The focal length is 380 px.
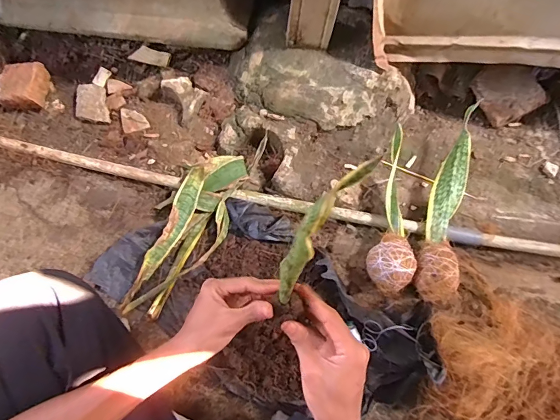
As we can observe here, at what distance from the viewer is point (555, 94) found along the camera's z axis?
2.992 feet

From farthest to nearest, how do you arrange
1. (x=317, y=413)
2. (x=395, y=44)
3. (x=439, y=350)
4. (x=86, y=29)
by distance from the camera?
(x=86, y=29)
(x=395, y=44)
(x=439, y=350)
(x=317, y=413)

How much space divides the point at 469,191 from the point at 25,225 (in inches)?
34.07

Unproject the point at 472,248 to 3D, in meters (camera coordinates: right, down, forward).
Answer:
(0.361, 0.073, 0.758)

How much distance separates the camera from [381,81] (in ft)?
2.388

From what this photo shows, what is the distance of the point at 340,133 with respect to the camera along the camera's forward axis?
29.23 inches

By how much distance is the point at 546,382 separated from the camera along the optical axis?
1.935 ft

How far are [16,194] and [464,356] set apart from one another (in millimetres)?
834

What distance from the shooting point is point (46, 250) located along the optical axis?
678 mm

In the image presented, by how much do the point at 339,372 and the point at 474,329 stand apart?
35.2 centimetres

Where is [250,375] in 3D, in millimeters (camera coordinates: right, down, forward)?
(-49, 263, 608)

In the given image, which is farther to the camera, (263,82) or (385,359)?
(263,82)

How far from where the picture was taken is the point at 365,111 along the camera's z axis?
28.75 inches

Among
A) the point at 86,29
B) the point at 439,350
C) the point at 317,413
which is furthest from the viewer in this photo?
the point at 86,29

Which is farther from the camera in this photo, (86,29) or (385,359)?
(86,29)

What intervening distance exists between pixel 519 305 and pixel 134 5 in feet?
2.961

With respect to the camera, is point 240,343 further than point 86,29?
No

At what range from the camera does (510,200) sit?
0.806m

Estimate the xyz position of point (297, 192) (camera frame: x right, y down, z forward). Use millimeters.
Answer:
(31, -33, 724)

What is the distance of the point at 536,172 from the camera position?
2.714 feet

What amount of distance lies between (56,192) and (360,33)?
0.656 meters

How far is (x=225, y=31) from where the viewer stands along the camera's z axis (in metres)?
0.749

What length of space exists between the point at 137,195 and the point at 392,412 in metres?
0.586
